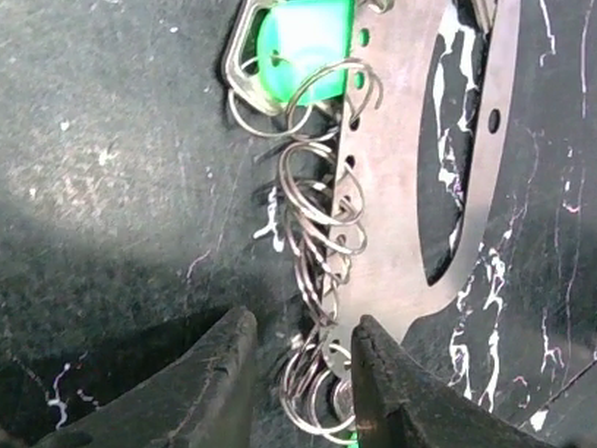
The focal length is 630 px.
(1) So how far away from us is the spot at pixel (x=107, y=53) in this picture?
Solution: 0.116 m or so.
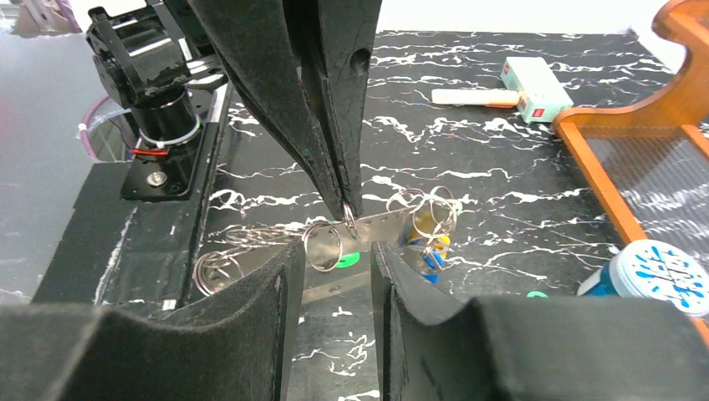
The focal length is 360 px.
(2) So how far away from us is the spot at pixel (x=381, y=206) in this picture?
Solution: 0.385 m or so.
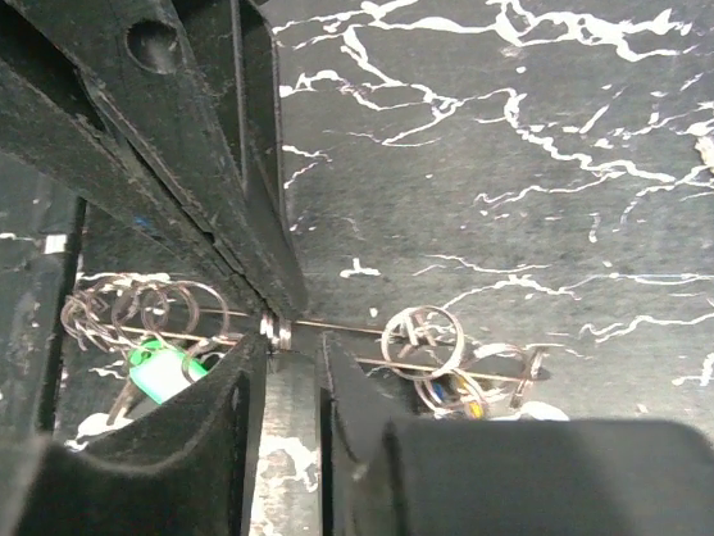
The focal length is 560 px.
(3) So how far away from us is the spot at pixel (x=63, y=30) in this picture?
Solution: 0.082 m or so.
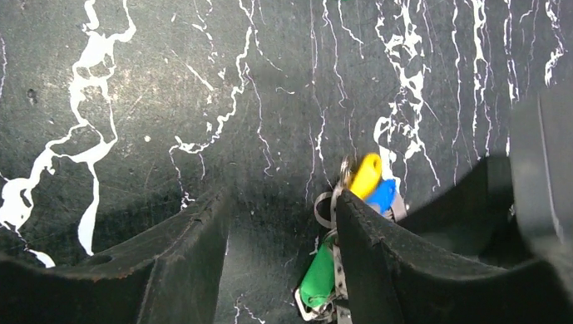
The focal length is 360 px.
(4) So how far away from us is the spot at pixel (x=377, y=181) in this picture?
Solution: 0.246 m or so.
